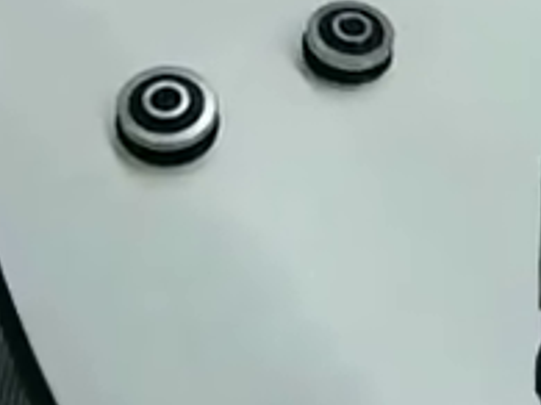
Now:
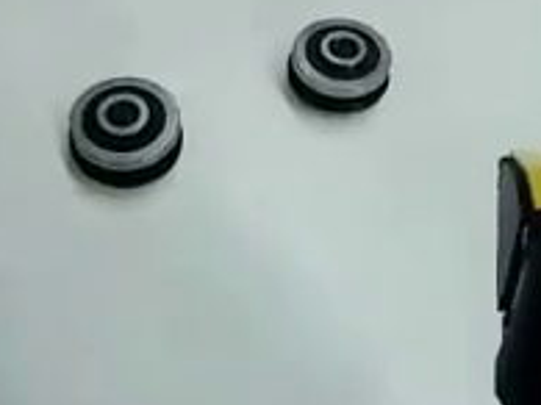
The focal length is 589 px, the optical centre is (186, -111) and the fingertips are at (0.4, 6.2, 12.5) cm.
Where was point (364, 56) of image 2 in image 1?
[371, 33]
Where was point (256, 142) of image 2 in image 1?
[279, 116]
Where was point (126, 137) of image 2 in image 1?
[170, 120]
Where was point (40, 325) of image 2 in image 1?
[111, 301]
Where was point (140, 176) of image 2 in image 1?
[183, 155]
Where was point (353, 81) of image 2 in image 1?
[362, 55]
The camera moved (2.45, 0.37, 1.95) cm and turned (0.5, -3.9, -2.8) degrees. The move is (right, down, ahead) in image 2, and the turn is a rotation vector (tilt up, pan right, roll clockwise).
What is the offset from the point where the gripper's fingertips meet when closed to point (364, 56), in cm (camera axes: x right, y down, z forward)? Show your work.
Same point in image 1: (371, 33)
Lens distortion: large, but it has little effect on this depth
Without the rotation = (371, 33) rotated by (-0.5, 3.9, 2.8) degrees = (409, 52)
Parallax in x = 409 − 364 = 45 px
Pixels from centre = 409 − 186 = 223 px
Depth = (focal length × move right − pixels from centre × move ahead) ÷ parallax = (589 × 2.45 − 223 × 1.95) ÷ 45 = (1443.05 − 434.85) ÷ 45 = 1008.2 ÷ 45 = 22.4 cm
Right of the camera ≈ 7.2 cm
Down from the camera ≈ 6.8 cm
From the fingertips = (right, down, depth) − fingertips = (7.2, 6.8, 22.4) − (0.4, 6.2, 12.5) = (6.8, 0.6, 9.9) cm
Between the fingers? no
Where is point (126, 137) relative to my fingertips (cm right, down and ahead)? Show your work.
Same point in image 1: (170, 120)
Lens distortion: large, but it has little effect on this depth
Without the rotation = (170, 120) rotated by (-0.5, 3.9, 2.8) degrees = (199, 126)
Parallax in x = 199 − 126 = 73 px
Pixels from centre = 199 − 186 = 13 px
Depth = (focal length × move right − pixels from centre × move ahead) ÷ parallax = (589 × 2.45 − 13 × 1.95) ÷ 73 = (1443.05 − 25.35) ÷ 73 = 1417.7 ÷ 73 = 19.4 cm
Right of the camera ≈ -2.1 cm
Down from the camera ≈ 8.7 cm
From the fingertips = (right, down, depth) − fingertips = (-2.1, 8.7, 19.4) − (0.4, 6.2, 12.5) = (-2.5, 2.5, 6.9) cm
Between the fingers? no
